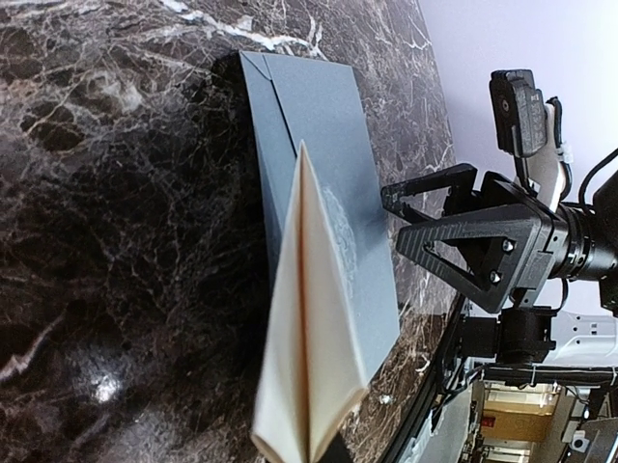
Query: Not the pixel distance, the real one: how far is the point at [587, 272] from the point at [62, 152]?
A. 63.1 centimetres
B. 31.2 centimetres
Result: B
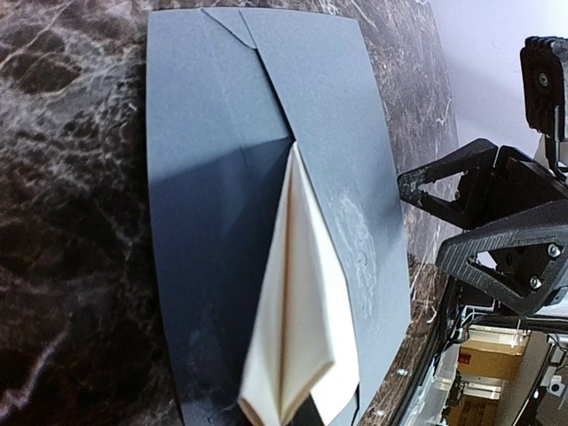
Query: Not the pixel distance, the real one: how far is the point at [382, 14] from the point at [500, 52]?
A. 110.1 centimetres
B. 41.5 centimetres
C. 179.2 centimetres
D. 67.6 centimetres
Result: B
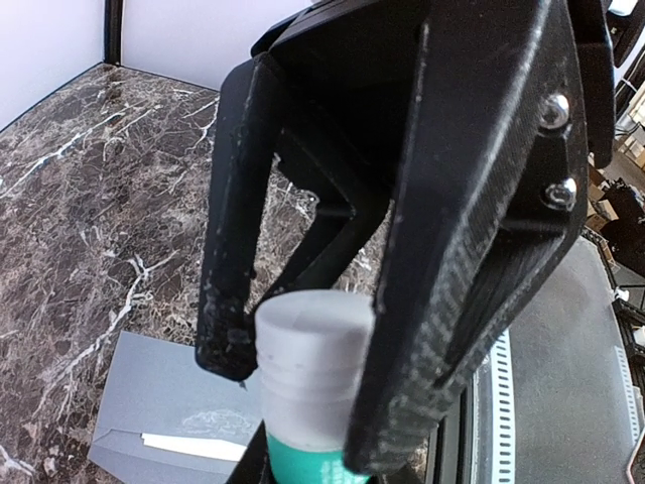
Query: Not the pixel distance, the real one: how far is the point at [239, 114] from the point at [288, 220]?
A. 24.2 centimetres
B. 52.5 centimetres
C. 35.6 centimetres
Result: C
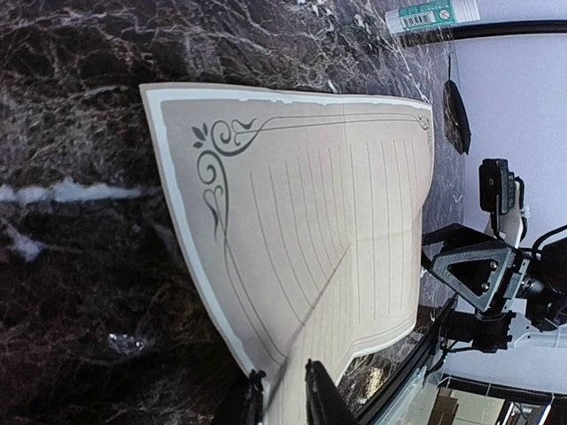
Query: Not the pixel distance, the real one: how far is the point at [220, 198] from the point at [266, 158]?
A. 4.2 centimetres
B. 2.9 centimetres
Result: B
